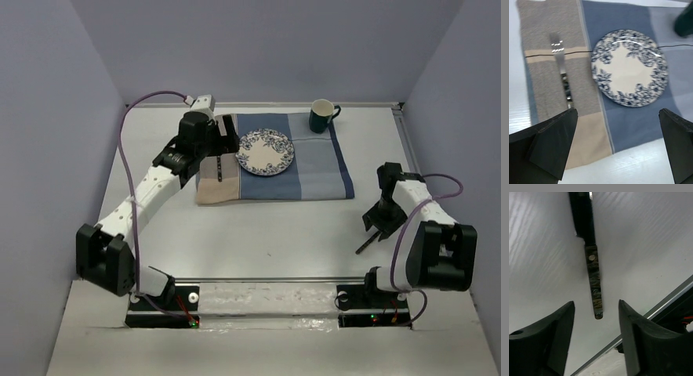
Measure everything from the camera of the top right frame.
(1) What distance lies between the plate at pixel (629, 67) and the tips of the gripper?
Solution: It's 10.9 inches.
(2) right of the claw: the fork at pixel (561, 72)? (Y/N)
Solution: N.
(3) What forward distance along the approach axis separates the fingertips from the fork at pixel (561, 72)?
Solution: 7.0 inches forward.
